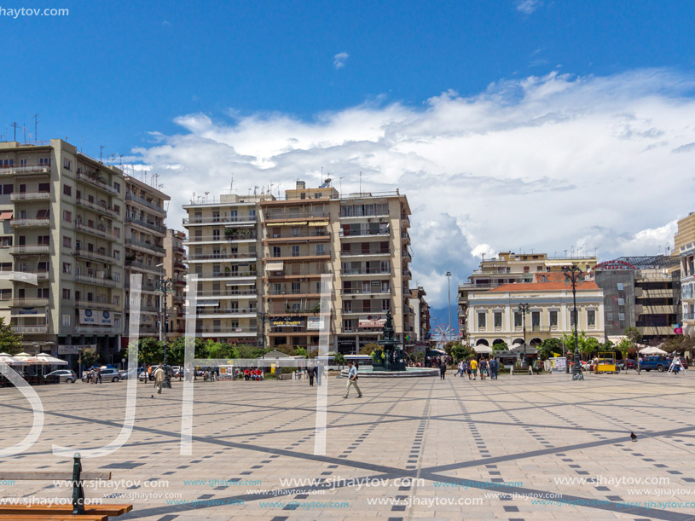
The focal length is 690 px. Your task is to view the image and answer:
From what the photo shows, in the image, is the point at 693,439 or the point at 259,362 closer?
the point at 693,439

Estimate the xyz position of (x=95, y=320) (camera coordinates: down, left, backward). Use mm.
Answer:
(5272, 22215, -60533)

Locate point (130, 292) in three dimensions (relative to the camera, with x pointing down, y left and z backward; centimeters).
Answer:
(299, 2052, -6500)

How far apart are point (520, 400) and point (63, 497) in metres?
18.8

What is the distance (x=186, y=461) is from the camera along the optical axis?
1141 cm

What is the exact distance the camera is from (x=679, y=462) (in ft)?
35.3

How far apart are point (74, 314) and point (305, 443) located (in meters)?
49.7

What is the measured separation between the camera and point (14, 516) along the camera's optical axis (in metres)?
6.97

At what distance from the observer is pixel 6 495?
883 cm

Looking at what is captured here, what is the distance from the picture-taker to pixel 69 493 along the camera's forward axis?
29.3 ft

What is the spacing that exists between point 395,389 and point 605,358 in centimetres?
3537

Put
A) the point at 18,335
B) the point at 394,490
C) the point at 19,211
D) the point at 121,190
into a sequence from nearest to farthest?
the point at 394,490
the point at 18,335
the point at 19,211
the point at 121,190

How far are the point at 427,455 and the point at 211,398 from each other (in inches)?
707

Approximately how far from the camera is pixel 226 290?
245ft

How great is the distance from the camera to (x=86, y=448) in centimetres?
1315

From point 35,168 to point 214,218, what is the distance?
23126 mm

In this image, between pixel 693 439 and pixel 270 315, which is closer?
pixel 693 439

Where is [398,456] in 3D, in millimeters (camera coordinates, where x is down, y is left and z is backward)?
(3324, -865, -11713)

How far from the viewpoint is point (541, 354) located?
64724mm

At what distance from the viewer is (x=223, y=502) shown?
8.48m

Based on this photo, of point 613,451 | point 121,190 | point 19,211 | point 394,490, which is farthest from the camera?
point 121,190

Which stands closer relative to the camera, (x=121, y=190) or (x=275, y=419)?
(x=275, y=419)

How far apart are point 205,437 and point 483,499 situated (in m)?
7.90
